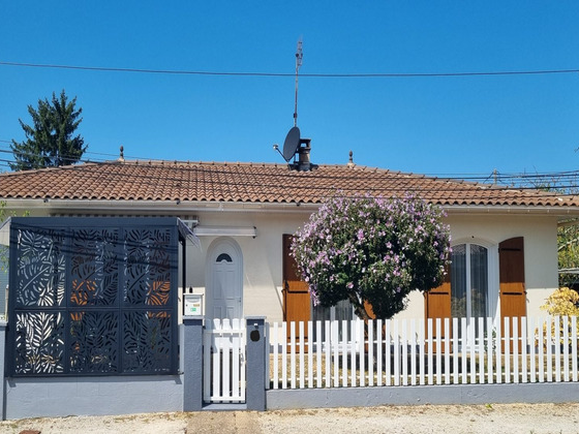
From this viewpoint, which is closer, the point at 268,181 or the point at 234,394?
the point at 234,394

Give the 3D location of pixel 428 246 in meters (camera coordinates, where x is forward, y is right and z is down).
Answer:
(8.70, 2.05, 0.44)

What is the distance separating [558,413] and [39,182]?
404 inches

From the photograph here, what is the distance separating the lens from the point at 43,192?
1095 cm

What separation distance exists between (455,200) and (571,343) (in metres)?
3.69

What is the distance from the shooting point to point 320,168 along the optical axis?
15549 millimetres

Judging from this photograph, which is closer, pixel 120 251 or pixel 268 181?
pixel 120 251

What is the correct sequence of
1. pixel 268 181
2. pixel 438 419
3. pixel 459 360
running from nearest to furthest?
pixel 438 419 < pixel 459 360 < pixel 268 181

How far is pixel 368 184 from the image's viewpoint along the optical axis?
13.7 metres

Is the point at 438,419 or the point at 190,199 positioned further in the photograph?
the point at 190,199

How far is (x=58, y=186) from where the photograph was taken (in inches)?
457

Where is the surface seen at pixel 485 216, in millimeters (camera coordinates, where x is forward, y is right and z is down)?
(12158, 4024, -11)

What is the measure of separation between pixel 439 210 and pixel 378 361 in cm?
295

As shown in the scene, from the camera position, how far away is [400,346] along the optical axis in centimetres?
820

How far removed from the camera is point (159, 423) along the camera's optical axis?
6921 millimetres

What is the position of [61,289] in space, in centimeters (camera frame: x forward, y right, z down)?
(735, -296, 95)

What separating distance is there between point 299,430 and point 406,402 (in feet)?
5.87

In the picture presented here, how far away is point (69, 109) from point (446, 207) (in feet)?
97.8

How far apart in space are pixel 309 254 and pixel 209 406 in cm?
281

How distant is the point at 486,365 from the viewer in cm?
904

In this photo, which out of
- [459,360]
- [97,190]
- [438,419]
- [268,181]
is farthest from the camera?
[268,181]

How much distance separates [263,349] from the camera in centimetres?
741

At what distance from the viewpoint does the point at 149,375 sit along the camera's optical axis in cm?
731
